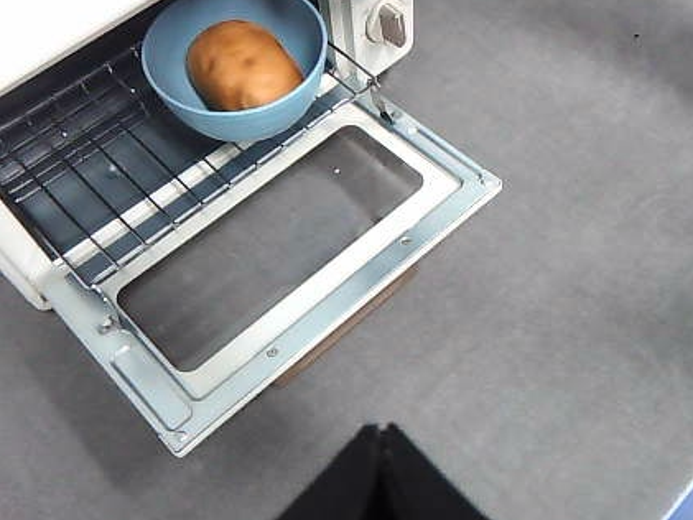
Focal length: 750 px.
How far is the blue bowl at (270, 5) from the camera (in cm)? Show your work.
True span ≈ 11.7 cm
Edges: (142, 60), (323, 60)
Span in the image = 323 − 142 = 181 px
Distance from the camera = focal length × true span / span in the image = 750 × 11.7 / 181 = 48.5 cm
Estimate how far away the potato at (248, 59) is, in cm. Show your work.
True span ≈ 6.2 cm
Edges: (201, 93), (276, 40)
Span in the image = √((276 − 201)² + (93 − 40)²) = 92 px
Distance from the camera = focal length × true span / span in the image = 750 × 6.2 / 92 = 50.5 cm
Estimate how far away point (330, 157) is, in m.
0.619
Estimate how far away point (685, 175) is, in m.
0.593
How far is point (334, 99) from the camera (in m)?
0.594
